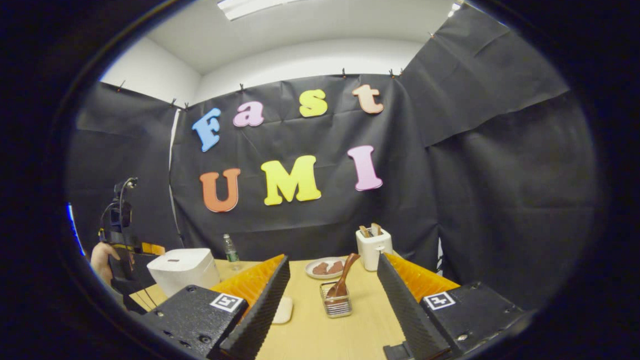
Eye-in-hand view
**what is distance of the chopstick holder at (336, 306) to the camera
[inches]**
14.6 in

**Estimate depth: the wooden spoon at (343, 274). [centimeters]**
45.5 cm

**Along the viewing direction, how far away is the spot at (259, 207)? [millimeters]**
1134 mm

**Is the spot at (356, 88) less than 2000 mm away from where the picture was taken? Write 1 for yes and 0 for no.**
1

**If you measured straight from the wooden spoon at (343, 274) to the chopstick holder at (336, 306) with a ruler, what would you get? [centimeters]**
11.7 cm

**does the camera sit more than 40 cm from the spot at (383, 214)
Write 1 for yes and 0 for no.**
1

